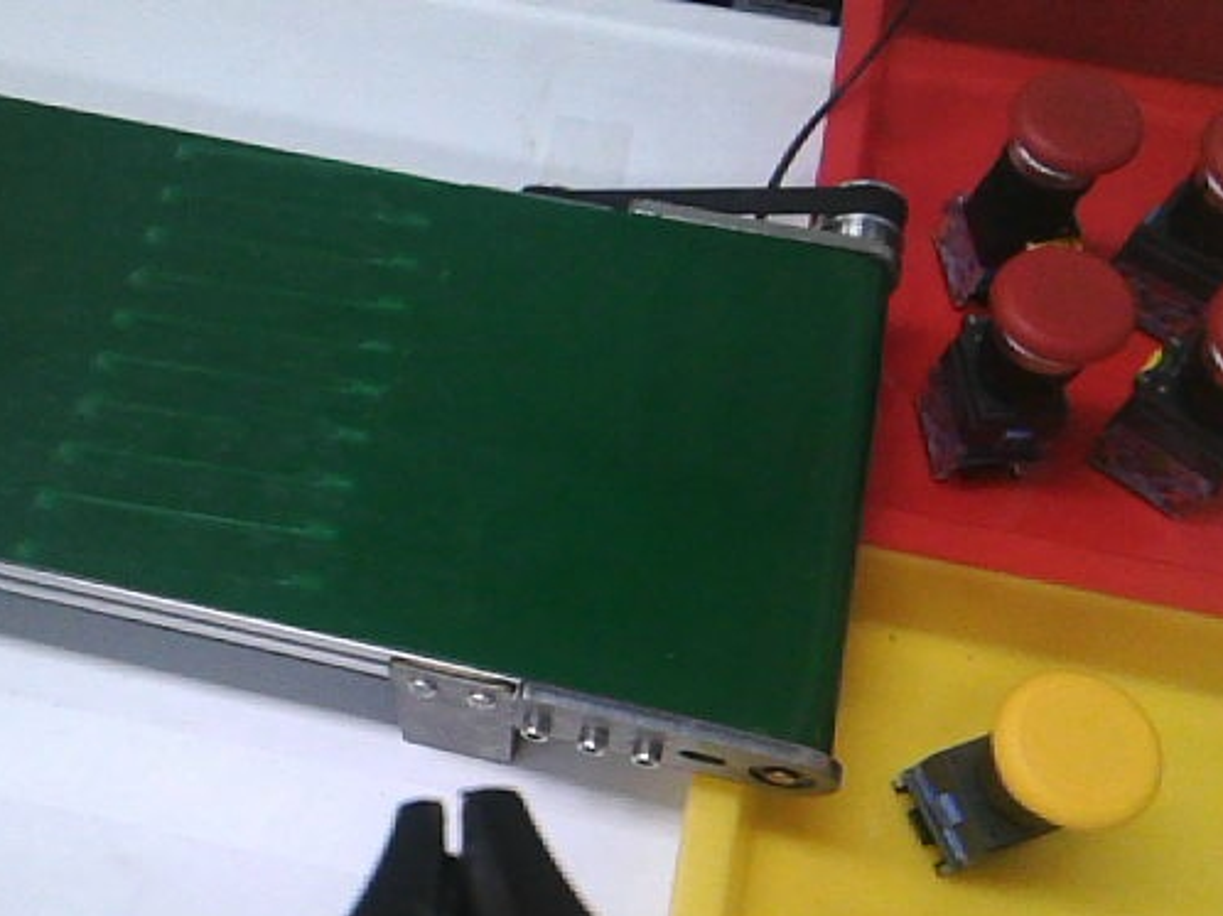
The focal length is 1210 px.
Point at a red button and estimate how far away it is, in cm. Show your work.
Location: (1076, 121)
Opposite edges: (1013, 124), (1140, 124)
Span in the image = 1140 - 1013 = 127 px
Real span ≈ 3.6 cm
Depth = focal length * real span / span in the image = 1210 * 3.6 / 127 = 34.3 cm
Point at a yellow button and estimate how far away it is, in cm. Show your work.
Location: (1076, 750)
Opposite edges: (995, 751), (1160, 751)
Span in the image = 1160 - 995 = 165 px
Real span ≈ 3.7 cm
Depth = focal length * real span / span in the image = 1210 * 3.7 / 165 = 27.1 cm
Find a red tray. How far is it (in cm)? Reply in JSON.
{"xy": [924, 124], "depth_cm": 45.9}
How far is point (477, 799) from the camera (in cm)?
11.3
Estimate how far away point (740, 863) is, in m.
0.33
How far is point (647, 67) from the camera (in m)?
0.47
